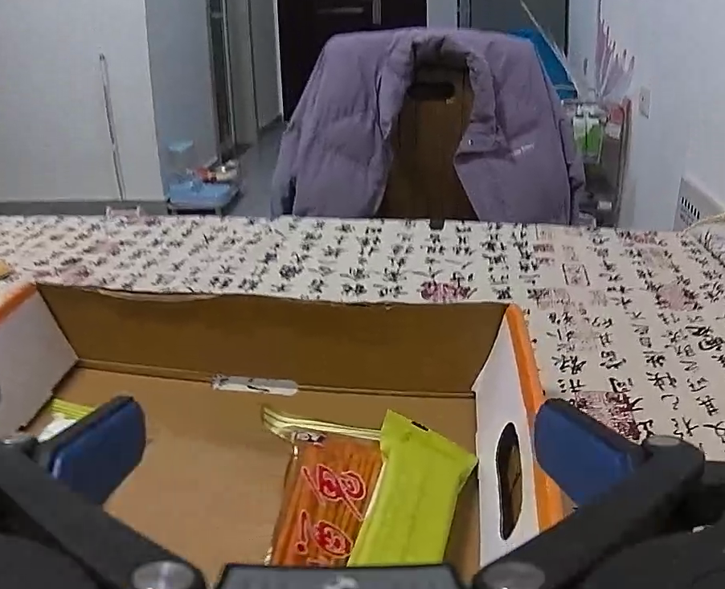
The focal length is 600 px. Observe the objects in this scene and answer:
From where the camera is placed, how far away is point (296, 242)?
61.2 cm

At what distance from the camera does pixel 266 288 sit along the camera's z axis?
0.522 meters

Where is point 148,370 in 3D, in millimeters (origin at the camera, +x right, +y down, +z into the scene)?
(-149, 54, 397)

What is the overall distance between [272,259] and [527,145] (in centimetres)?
70.6

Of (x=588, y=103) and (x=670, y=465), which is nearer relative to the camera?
(x=670, y=465)

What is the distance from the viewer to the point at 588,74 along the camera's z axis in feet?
7.410

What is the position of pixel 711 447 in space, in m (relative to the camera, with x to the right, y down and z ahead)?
(0.214, 0.096, 0.314)

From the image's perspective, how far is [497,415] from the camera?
0.312 metres

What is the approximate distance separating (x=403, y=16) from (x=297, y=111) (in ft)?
11.613

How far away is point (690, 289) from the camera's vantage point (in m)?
0.499

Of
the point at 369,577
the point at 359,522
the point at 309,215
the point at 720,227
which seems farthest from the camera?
the point at 309,215

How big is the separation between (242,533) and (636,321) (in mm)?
345

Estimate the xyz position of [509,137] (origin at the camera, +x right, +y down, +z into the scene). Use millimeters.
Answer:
(283, -300, 1100)

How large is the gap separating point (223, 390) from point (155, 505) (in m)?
0.104

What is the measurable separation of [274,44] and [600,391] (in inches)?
179.33

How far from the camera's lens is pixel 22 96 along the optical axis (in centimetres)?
259.5

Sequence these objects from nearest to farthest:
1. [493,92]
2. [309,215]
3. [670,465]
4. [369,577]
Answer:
1. [369,577]
2. [670,465]
3. [493,92]
4. [309,215]

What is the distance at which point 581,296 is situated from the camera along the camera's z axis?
1.623 feet

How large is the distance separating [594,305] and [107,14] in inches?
106.33

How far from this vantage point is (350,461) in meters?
0.305

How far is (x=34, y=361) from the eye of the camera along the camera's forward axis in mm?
361

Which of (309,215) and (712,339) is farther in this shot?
(309,215)
